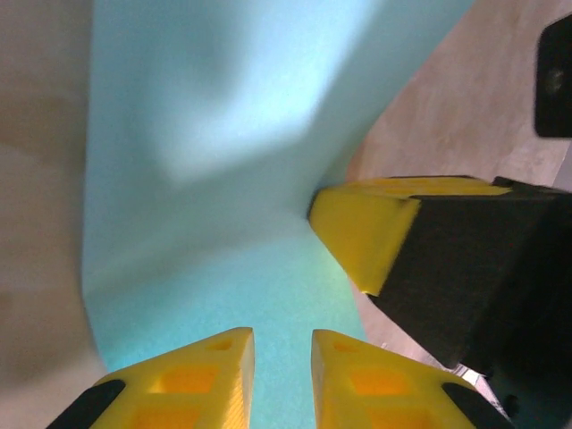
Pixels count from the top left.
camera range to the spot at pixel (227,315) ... 12.1 cm.
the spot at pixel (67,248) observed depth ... 7.7 cm.
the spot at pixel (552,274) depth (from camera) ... 10.5 cm.
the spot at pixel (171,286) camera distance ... 10.0 cm.
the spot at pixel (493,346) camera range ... 11.1 cm.
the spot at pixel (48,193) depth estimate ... 7.1 cm.
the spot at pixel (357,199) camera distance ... 11.5 cm.
